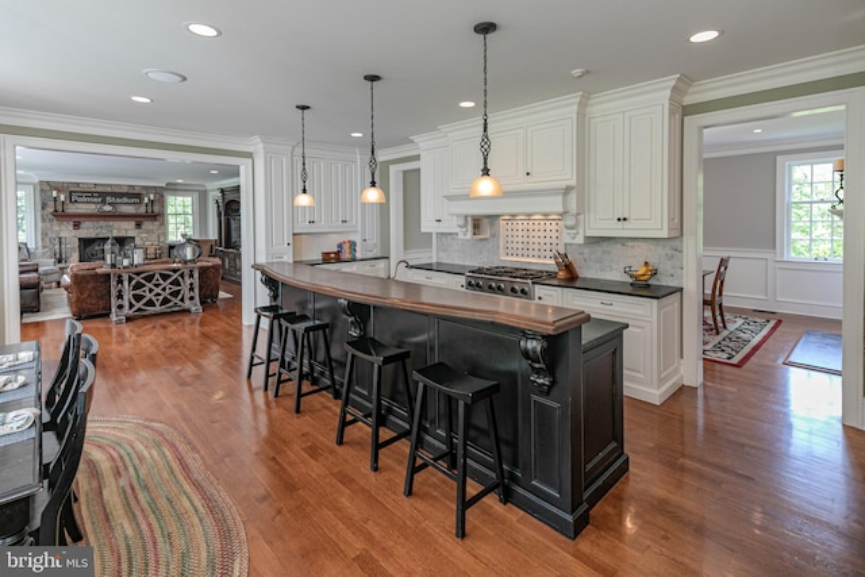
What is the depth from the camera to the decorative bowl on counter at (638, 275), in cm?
422.3
